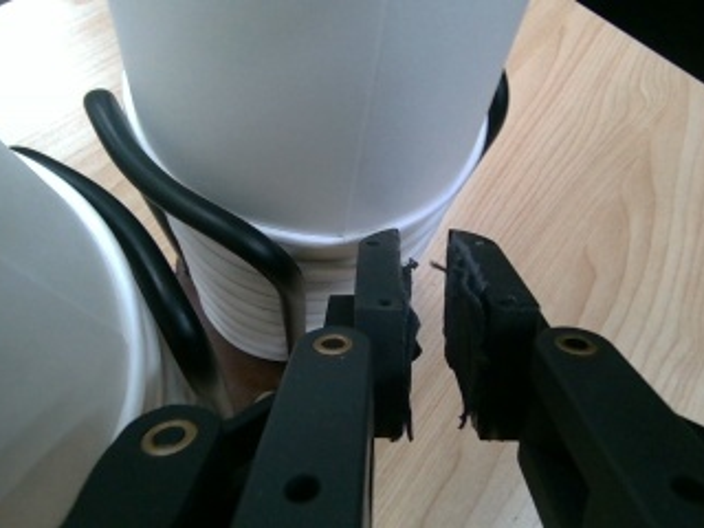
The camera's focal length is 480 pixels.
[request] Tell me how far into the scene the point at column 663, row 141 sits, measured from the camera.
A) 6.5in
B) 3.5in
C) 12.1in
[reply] C) 12.1in
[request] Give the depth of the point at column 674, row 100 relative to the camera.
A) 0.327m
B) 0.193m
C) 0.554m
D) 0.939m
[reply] A) 0.327m
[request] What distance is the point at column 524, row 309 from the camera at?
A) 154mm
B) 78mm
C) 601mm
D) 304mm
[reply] B) 78mm
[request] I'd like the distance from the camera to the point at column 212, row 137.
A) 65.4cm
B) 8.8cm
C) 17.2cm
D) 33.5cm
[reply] B) 8.8cm
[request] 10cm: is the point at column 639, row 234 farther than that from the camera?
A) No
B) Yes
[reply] B) Yes
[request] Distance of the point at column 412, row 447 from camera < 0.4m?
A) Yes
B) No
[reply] A) Yes
